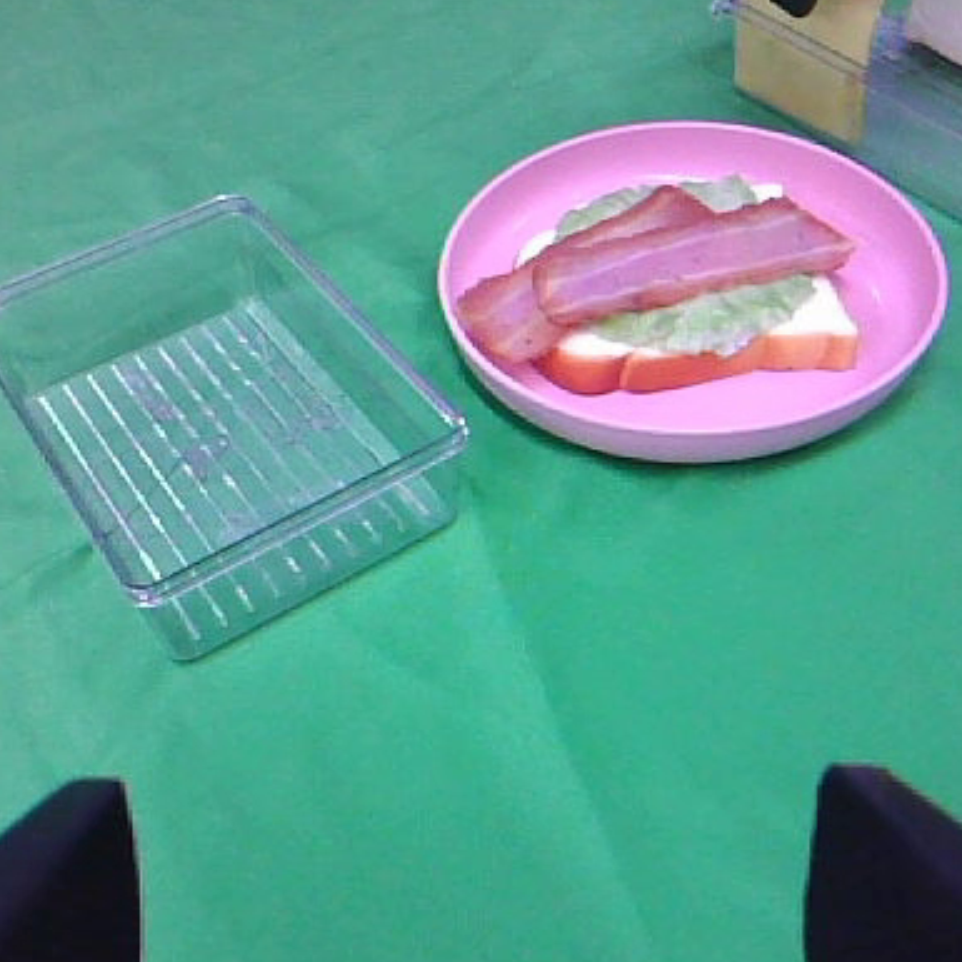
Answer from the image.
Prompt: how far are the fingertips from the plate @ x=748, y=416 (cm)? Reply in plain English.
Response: About 40.3 centimetres.

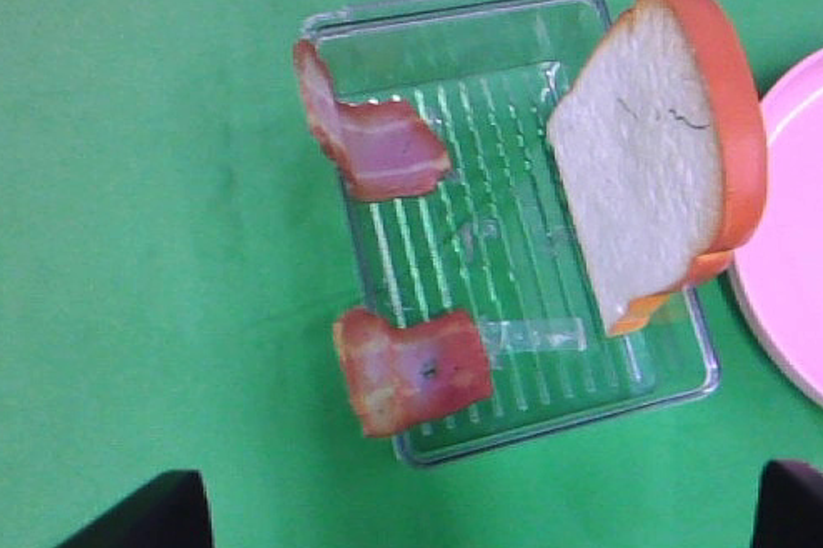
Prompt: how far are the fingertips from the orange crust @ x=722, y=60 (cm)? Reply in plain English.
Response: About 19.8 centimetres.

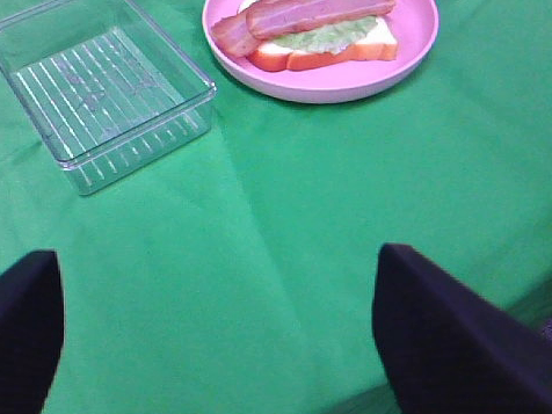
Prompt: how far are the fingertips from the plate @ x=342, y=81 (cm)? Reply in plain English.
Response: About 40.3 centimetres.

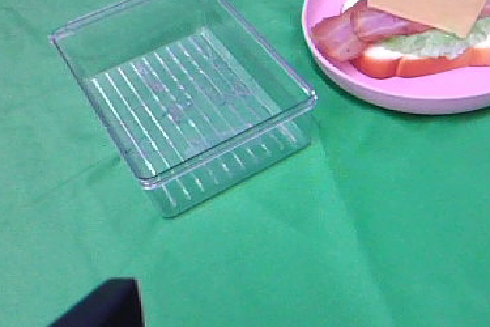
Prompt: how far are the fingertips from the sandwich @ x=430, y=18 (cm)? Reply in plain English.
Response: About 41.9 centimetres.

